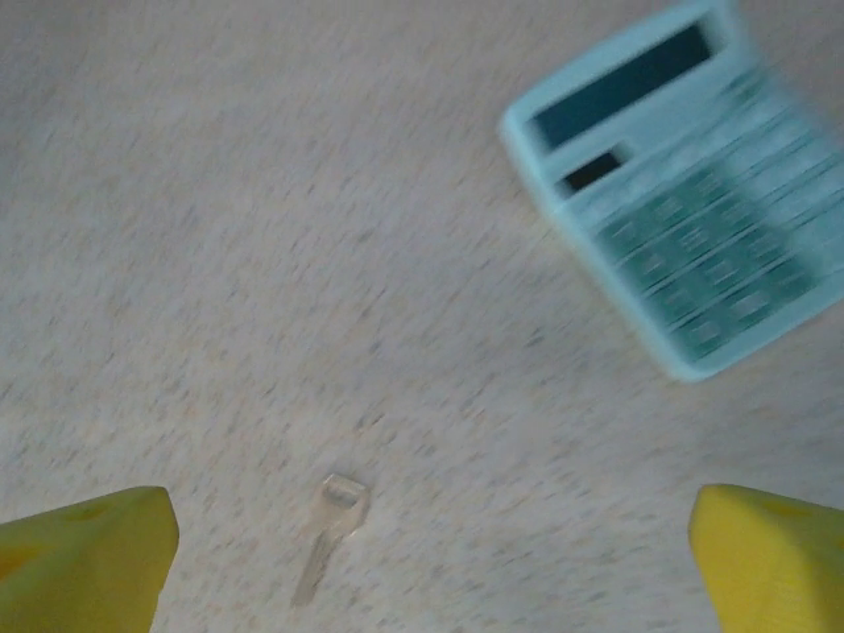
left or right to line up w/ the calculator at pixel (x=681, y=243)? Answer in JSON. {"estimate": "right"}
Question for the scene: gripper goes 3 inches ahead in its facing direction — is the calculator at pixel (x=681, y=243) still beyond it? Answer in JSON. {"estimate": true}
